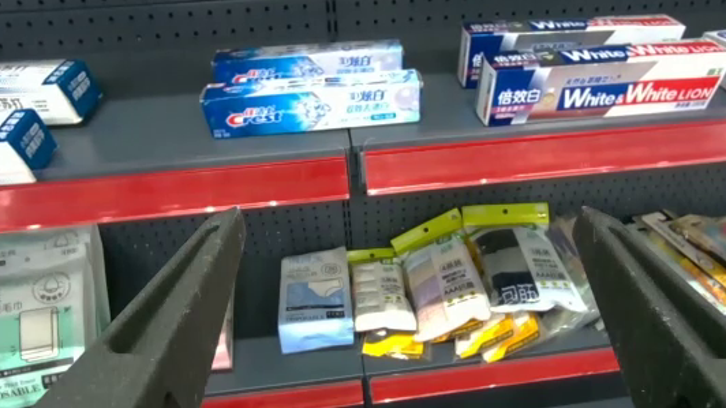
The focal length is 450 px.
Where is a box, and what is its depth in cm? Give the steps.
Location: (363, 100)
Endpoints: (203, 112), (419, 96)
Size in pixels = sqrt((419 - 203)^2 + (112 - 96)^2) = 217 px
Real size: about 20.0 cm
Distance = focal length * real size / size in pixels = 450 * 20.0 / 217 = 41.5 cm
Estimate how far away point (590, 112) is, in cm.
42.8
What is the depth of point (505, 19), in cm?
63.2
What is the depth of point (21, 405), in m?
0.68
